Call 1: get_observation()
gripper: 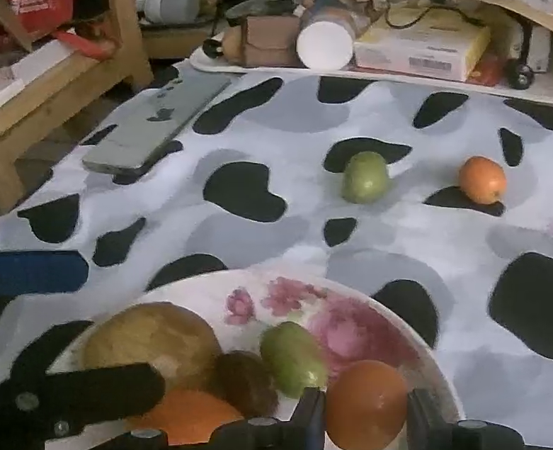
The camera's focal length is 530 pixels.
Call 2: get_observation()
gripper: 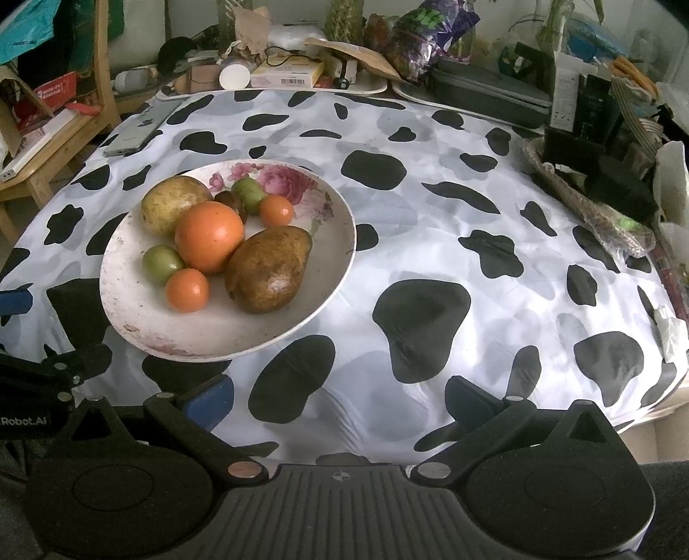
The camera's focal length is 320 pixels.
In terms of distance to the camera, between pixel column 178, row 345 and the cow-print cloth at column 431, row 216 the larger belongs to the cow-print cloth at column 431, row 216.
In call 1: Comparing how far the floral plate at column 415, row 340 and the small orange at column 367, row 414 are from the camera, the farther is the floral plate.
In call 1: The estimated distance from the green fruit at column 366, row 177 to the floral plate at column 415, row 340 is 14.3 centimetres.
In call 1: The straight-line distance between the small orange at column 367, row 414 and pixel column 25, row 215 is 36.5 centimetres.
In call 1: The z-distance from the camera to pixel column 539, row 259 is 27.6 centimetres.
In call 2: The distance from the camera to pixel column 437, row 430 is 18.6 centimetres.
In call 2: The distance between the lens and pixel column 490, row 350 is 21.5 centimetres.
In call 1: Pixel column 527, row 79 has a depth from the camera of 42.3 centimetres.
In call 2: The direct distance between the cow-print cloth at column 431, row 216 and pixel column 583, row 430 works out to 24.7 centimetres.
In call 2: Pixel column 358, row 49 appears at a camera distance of 43.0 centimetres.
